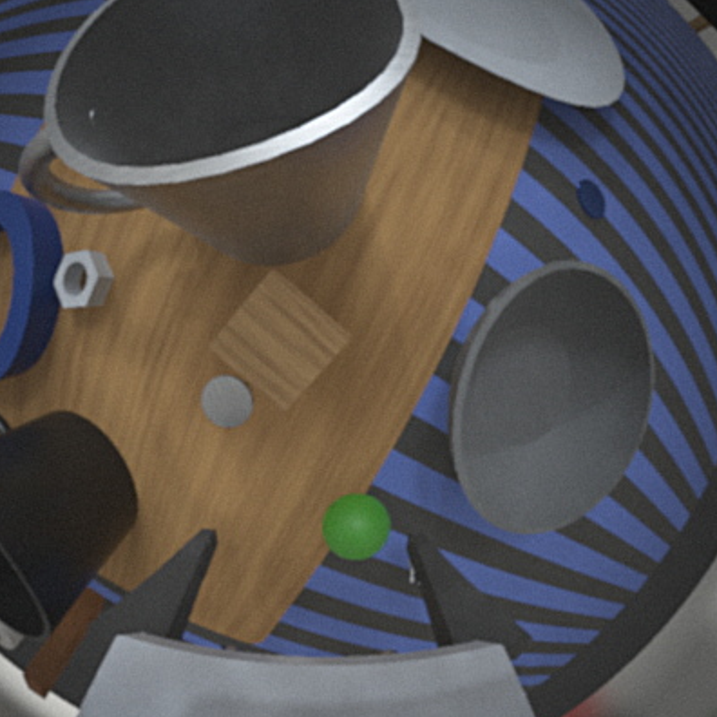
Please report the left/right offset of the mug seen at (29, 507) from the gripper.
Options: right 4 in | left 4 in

left 4 in

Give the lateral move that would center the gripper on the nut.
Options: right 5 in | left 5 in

left 5 in

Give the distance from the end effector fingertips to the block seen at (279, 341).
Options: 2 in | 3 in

3 in

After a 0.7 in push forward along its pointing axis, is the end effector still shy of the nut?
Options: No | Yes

Yes

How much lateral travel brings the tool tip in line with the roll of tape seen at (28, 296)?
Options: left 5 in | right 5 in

left 5 in

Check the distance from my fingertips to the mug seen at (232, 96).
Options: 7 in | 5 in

7 in

